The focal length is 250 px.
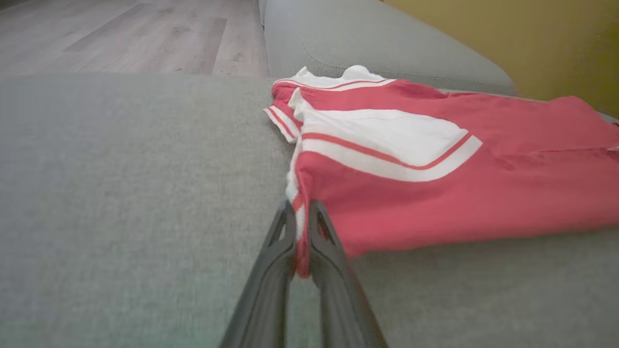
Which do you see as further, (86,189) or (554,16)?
(554,16)

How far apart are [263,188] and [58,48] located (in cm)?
167.8

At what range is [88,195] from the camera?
0.14 metres

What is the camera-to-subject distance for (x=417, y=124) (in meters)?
0.22

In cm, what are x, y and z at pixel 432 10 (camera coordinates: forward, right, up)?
(99.9, 47.3, 63.0)

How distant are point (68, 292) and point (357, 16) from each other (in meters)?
0.84

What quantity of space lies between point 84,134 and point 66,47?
1.55 meters

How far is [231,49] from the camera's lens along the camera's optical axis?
144.9 centimetres

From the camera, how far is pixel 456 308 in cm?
12.1

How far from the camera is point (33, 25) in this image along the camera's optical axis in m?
1.35

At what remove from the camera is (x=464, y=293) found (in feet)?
0.42

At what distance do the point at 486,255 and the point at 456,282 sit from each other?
32 mm

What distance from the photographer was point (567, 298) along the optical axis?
0.13m

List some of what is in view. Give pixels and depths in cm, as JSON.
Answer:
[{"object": "yellow wall", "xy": [513, 31], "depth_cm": 68.3}, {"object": "garment", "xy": [435, 187], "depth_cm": 15.6}]

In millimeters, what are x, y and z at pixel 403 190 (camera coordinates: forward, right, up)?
(144, 53, -10)

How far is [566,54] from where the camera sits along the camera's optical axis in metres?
0.57

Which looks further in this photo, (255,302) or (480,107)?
(480,107)
